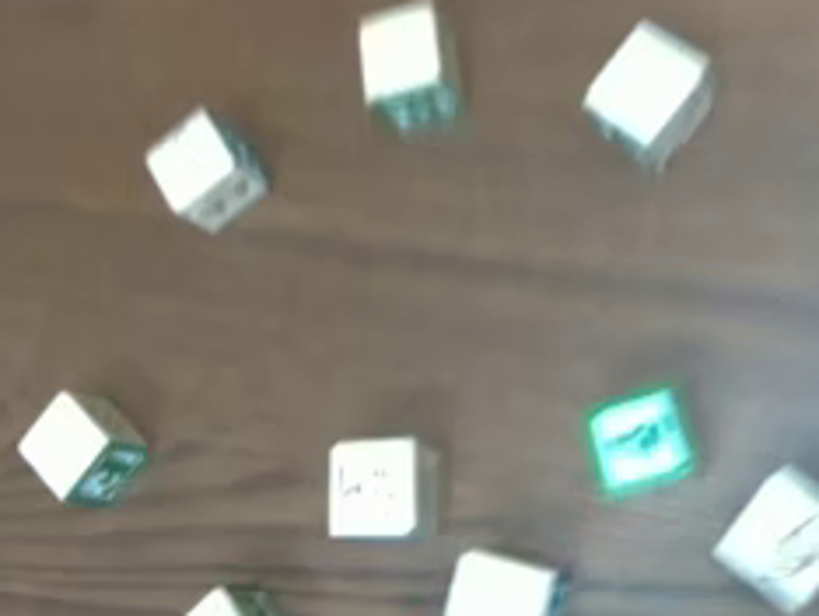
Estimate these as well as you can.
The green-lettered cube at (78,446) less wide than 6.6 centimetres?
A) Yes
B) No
A)
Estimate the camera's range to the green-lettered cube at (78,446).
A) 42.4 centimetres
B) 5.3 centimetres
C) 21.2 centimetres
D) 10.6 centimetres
A)
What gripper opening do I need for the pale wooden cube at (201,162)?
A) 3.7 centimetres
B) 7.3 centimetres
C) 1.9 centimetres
A)
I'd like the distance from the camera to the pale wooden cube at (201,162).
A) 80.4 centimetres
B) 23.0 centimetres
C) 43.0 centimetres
C)
